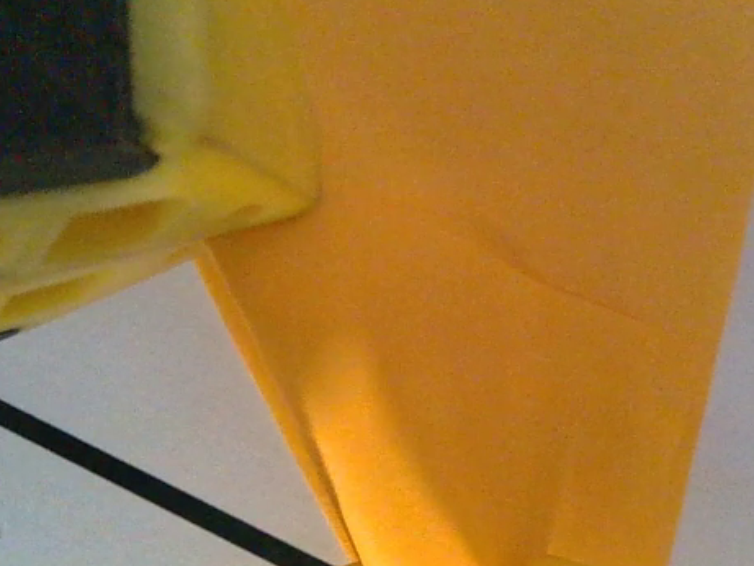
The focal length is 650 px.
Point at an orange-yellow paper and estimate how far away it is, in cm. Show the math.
Location: (478, 339)
Edges: (207, 272), (712, 364)
Apparent size = √((712 - 207)² + (364 - 272)²) = 513 px
True size ≈ 8.8 cm
Depth = focal length · true size / apparent size = 650 · 8.8 / 513 = 11.2 cm
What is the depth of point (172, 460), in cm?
10.7
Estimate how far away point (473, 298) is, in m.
0.108
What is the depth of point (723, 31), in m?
0.119
